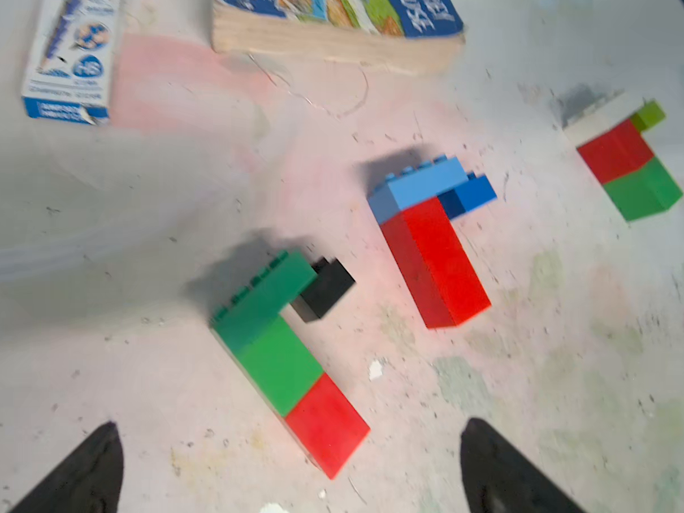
(1) remaining gripper advance to the green brick at 282,368? Round it.
Solution: 9 centimeters.
